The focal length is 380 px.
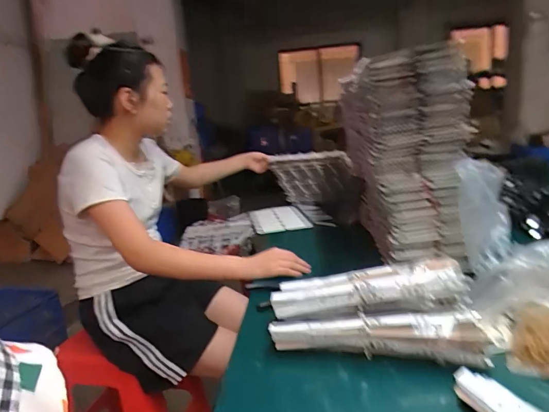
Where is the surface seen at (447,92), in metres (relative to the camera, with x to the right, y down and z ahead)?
(0.341, -0.223, 0.748)

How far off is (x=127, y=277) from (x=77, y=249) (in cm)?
14.6

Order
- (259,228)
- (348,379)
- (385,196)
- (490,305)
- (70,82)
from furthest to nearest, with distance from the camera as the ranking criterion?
(259,228) → (70,82) → (385,196) → (490,305) → (348,379)

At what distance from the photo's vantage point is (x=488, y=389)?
0.43 meters

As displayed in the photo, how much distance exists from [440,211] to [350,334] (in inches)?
15.50

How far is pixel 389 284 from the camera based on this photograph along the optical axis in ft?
1.85

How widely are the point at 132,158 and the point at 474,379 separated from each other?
943mm

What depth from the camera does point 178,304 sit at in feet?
3.40

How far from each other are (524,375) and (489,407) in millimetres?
126

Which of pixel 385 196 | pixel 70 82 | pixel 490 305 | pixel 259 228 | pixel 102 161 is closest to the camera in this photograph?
pixel 490 305

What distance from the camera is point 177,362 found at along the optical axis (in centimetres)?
94.4

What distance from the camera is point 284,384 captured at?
0.49 m

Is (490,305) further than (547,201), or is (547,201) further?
(547,201)

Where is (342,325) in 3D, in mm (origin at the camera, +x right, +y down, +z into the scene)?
(98, 171, 541)

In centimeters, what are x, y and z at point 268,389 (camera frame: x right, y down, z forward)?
(-0.8, 23.7, 49.0)

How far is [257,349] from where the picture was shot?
0.58m

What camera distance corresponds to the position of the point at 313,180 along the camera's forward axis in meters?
1.42

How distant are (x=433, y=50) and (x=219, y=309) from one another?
0.83m

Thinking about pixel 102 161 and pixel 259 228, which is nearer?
pixel 102 161

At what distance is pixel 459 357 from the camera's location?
0.49 meters

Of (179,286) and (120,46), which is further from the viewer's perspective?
(179,286)

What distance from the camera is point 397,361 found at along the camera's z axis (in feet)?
1.72

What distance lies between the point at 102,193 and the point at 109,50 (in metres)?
0.33
